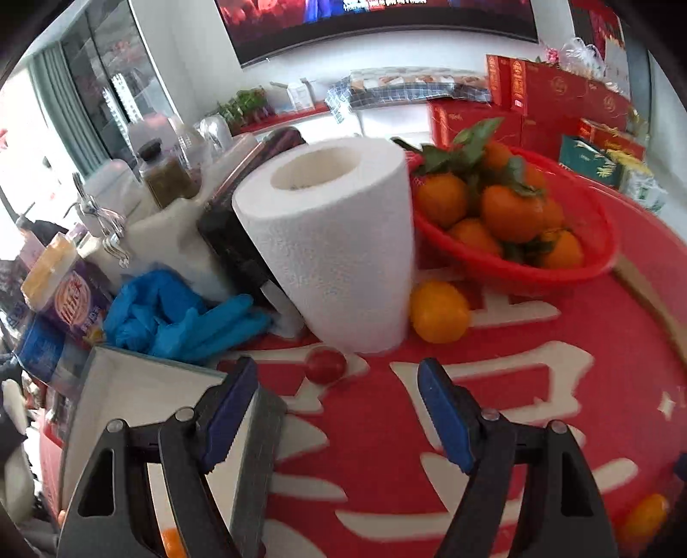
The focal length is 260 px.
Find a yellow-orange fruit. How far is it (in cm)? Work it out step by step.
Location: (438, 311)
Edges: (440, 280), (440, 344)
Size in the image = 344 − 280 = 64 px
Real size ≈ 3.4 cm
Depth = focal length × real size ÷ size in the image = 260 × 3.4 ÷ 64 = 13.8 cm
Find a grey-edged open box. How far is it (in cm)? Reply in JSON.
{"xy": [142, 386], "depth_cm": 16.9}
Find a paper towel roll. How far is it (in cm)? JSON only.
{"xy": [339, 245], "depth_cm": 9.7}
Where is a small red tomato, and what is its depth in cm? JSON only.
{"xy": [325, 365], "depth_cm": 13.8}
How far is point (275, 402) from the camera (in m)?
0.130
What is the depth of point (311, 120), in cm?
123.7
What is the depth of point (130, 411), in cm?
15.6
